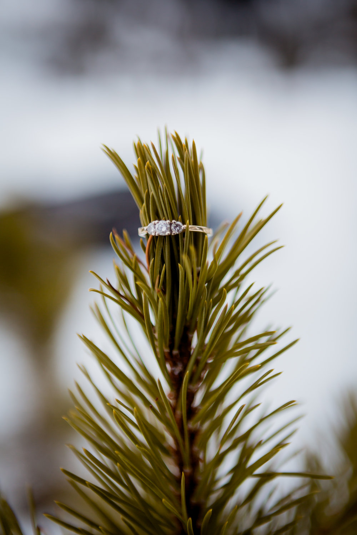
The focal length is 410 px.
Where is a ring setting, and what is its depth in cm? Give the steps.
Location: (170, 228)
Endpoints: (137, 229), (211, 228)
Size in pixels = √((211 − 137)² + (229 − 228)²) = 74 px
Real size ≈ 1.9 cm
Distance = focal length × real size ÷ size in pixels = 410 × 1.9 ÷ 74 = 10.5 cm
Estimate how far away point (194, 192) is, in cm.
11.0
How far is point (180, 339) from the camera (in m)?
0.111
